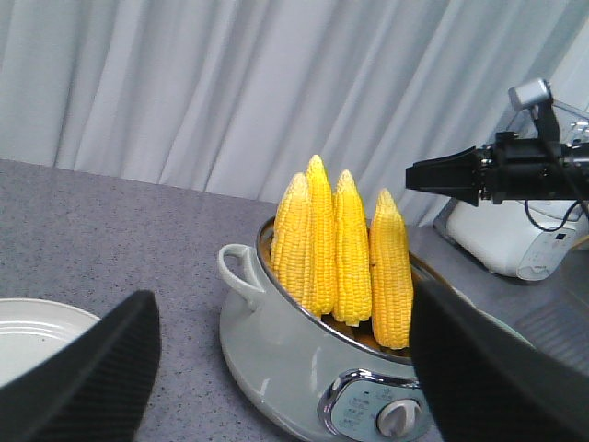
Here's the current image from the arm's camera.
<question>Forward gap along the tool axis between gripper tips and the pot? Tell me briefly.</question>
<answer>About 194mm along the axis.</answer>
<question>Please give the three-axis offset from the jaws to the white plate. Tell me briefly.</question>
<answer>I'd say 220mm left, 187mm down and 249mm forward.</answer>
<question>What's the forward offset of the corn at (389, 246) from the fingertips along the tool axis? Tell me briefly.</question>
<answer>Roughly 356mm.</answer>
<question>What up/down adjustment of the end effector, in its own frame, centers it on the pot? Tell me briefly.</question>
<answer>I'd say 209mm down.</answer>
<question>Which way, and how far, should the hand shift sideways to be centered on the pot? Tell me briefly.</question>
<answer>About 37mm right.</answer>
<question>Does the corn at (389, 246) appear on the right-hand side relative to the gripper? Return a boolean.</question>
<answer>true</answer>
